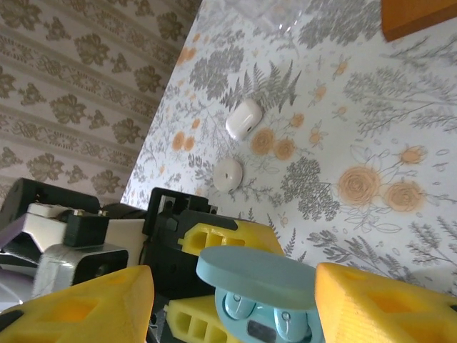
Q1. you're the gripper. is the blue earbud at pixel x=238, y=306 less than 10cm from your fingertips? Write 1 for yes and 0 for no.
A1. 1

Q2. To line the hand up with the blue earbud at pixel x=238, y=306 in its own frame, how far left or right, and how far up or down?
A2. 0.3cm to the right, 4.9cm down

